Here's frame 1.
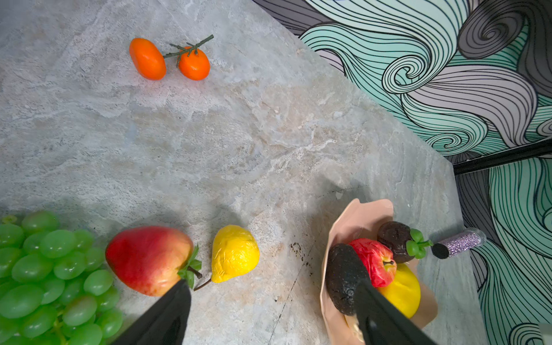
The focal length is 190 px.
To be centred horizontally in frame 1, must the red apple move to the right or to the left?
left
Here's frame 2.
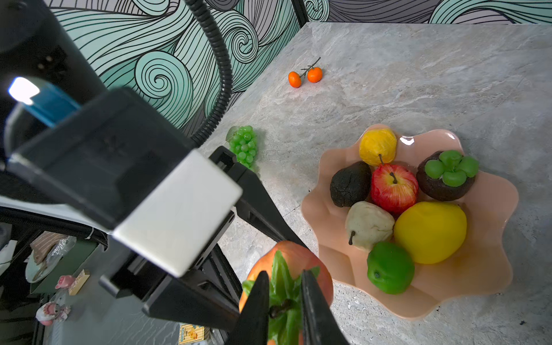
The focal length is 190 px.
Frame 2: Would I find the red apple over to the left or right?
right
